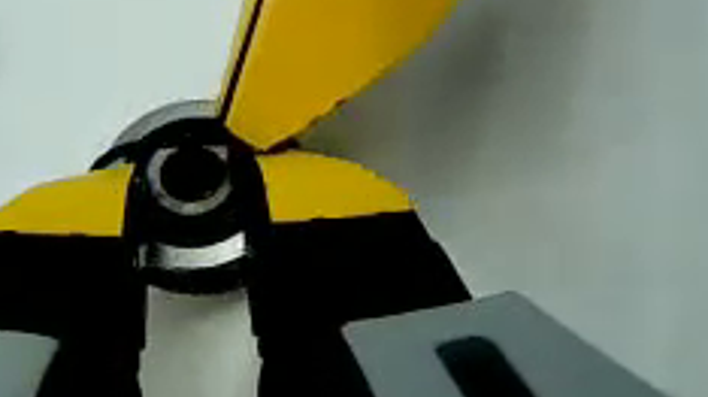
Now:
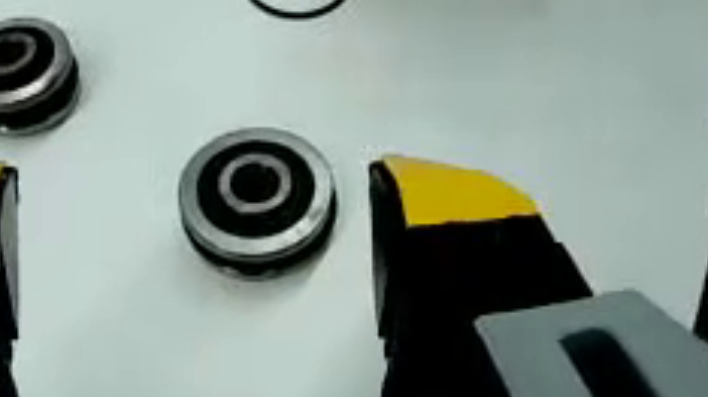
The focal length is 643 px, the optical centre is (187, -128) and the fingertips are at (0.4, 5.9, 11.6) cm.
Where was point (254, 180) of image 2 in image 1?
[187, 172]
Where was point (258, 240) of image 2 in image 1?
[205, 248]
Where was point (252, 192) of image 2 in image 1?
[189, 188]
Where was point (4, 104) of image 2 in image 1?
out of view
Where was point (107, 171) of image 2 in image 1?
[5, 182]
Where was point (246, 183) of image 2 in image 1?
[179, 178]
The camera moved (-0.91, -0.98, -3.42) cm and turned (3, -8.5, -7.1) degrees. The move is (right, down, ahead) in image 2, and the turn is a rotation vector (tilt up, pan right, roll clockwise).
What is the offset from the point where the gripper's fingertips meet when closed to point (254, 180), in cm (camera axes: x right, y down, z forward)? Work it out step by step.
Same point in image 1: (187, 172)
Lens distortion: too large to triangulate
Estimated depth ≈ 15.6 cm
Right of the camera ≈ 1.8 cm
Down from the camera ≈ 8.1 cm
From the fingertips = (right, down, depth) - fingertips = (1.8, 8.1, 15.6) - (0.4, 5.9, 11.6) = (1.4, 2.2, 4.0) cm
If I closed now, would that point be between the fingertips? no
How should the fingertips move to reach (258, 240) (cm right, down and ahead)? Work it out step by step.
Same point in image 1: (205, 248)
Lens distortion: too large to triangulate
Estimated depth ≈ 14.1 cm
Right of the camera ≈ 1.8 cm
Down from the camera ≈ 9.2 cm
From the fingertips = (right, down, depth) - fingertips = (1.8, 9.2, 14.1) - (0.4, 5.9, 11.6) = (1.4, 3.3, 2.5) cm
If I closed now, would that point be between the fingertips? no
